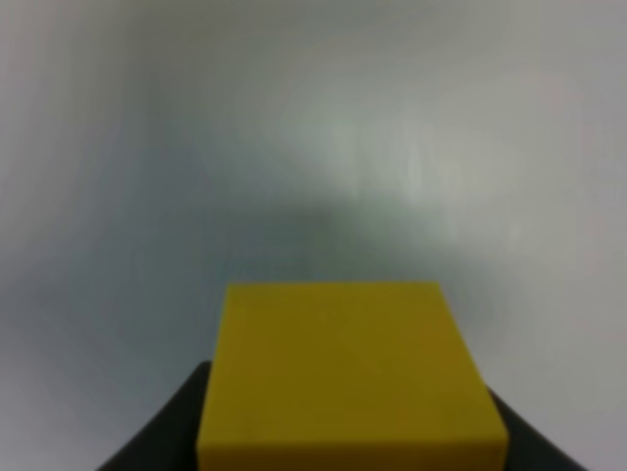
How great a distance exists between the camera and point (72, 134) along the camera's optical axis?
132 mm

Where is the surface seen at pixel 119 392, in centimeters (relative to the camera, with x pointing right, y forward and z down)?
(-5.1, 15.3, 3.9)

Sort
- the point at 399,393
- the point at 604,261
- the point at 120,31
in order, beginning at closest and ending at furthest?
the point at 399,393 → the point at 120,31 → the point at 604,261

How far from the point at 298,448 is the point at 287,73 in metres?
0.087

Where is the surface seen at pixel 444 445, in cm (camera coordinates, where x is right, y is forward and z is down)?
(1.8, 8.4, 2.9)

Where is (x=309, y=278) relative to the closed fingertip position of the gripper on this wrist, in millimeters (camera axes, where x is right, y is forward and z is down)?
(-6, 25, -20)

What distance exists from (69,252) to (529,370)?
11.7cm

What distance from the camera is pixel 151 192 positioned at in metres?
0.137

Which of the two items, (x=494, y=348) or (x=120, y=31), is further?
(x=494, y=348)

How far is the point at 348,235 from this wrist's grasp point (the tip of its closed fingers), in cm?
3.9

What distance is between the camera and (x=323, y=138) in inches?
5.52

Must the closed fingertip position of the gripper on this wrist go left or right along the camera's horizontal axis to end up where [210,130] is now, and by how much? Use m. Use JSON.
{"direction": "left", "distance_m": 0.028}

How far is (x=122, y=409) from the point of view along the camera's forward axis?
0.504 ft

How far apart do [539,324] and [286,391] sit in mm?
87

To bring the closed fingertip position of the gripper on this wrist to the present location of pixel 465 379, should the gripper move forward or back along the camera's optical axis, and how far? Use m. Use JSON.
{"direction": "back", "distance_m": 0.027}

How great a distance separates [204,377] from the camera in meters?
0.110

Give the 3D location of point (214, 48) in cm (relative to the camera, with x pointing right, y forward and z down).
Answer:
(-2.3, 13.3, -4.2)

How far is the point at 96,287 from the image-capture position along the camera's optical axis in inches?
5.63

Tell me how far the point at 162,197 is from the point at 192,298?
2.7cm

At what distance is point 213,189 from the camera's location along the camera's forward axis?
0.458 feet

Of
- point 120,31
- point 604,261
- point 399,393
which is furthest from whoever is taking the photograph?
point 604,261

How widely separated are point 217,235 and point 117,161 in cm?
2.8

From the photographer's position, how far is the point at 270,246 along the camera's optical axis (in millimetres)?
146

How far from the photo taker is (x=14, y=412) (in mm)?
150

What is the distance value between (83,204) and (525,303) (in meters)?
0.109

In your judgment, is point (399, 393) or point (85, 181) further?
point (85, 181)
